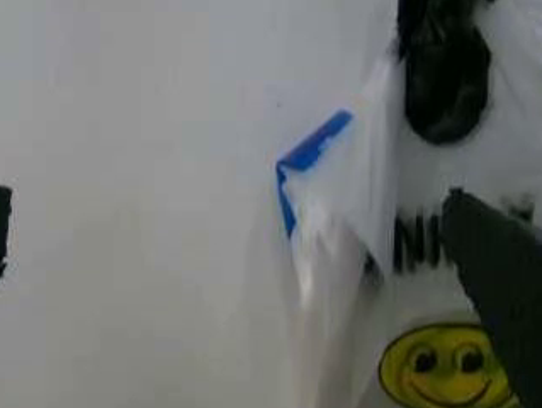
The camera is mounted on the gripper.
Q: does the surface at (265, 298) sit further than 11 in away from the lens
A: yes
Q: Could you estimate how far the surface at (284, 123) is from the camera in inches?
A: 18.7
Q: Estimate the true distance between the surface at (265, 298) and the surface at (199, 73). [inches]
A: 6.0
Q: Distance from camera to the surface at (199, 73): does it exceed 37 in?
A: no
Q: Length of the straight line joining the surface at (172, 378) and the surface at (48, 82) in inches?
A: 8.3
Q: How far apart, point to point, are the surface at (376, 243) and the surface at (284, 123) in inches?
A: 4.6
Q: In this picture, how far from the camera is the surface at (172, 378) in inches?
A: 17.9
